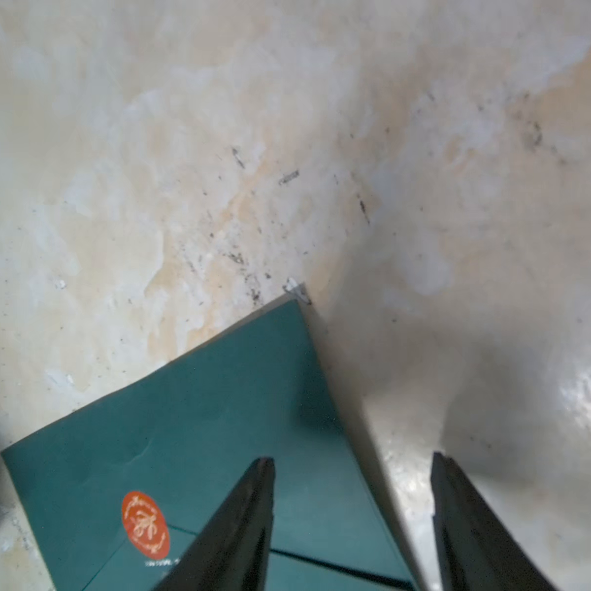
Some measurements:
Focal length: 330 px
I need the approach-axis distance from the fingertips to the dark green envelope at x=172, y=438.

3.5 cm.

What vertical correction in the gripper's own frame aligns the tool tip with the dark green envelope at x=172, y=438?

Down by 2.6 cm.

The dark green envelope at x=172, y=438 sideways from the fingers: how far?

Left by 7.2 cm.

